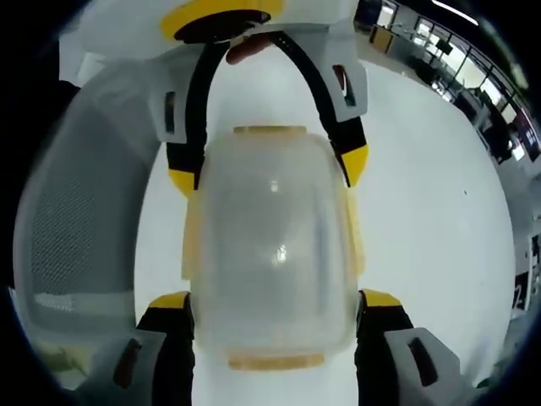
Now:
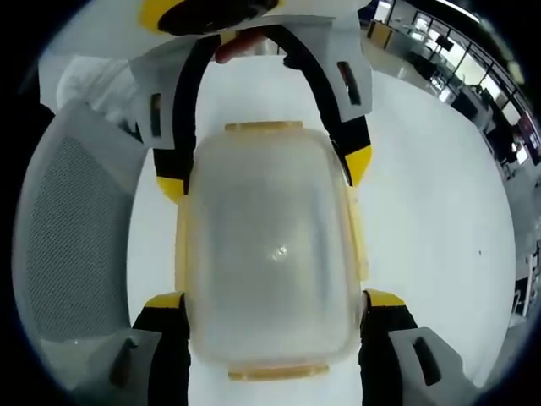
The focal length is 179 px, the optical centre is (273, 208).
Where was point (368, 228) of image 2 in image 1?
hidden
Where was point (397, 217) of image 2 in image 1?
[373, 137]
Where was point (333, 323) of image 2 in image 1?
[325, 168]
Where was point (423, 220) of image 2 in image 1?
[397, 145]
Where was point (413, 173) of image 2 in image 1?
[386, 117]
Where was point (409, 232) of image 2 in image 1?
[385, 148]
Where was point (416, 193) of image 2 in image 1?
[389, 128]
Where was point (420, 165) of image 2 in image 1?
[393, 115]
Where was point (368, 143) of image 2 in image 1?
on the gripper
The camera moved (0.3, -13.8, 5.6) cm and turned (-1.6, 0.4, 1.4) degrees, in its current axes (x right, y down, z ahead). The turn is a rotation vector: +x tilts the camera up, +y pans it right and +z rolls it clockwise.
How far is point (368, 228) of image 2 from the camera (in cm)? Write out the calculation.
In image 1: hidden, so can't triangulate
Depth by eye ≈ 18.0 cm
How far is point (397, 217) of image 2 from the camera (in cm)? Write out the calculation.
In image 1: (373, 137)
Lens distortion: too large to triangulate
Depth by eye ≈ 18.5 cm
